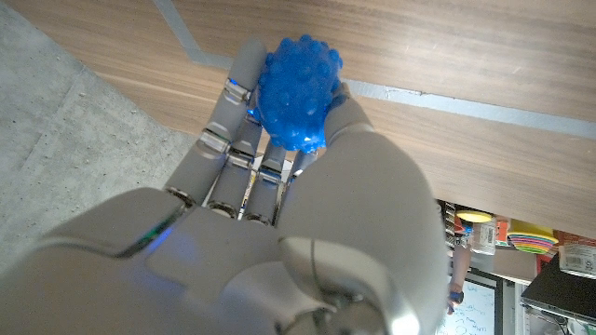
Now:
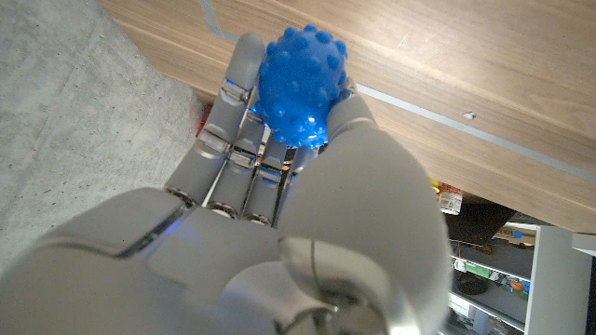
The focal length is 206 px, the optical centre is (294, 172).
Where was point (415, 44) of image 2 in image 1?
out of view
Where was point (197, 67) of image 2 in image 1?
[196, 114]
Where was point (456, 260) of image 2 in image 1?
[571, 321]
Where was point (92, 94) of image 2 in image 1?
[71, 163]
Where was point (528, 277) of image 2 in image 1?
out of view
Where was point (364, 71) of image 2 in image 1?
[462, 67]
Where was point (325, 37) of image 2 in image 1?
moved
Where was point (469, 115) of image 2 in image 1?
out of view
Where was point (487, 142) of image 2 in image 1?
out of view
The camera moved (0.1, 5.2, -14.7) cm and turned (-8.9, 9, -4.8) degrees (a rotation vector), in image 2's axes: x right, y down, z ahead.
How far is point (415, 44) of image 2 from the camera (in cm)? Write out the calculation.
Same point in image 1: out of view, so can't triangulate
Depth ≈ 23.6 cm
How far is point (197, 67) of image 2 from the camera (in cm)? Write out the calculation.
Same point in image 1: (196, 114)
Lens distortion: small, but non-square pixels can throw off triangulation
Depth ≈ 45.7 cm
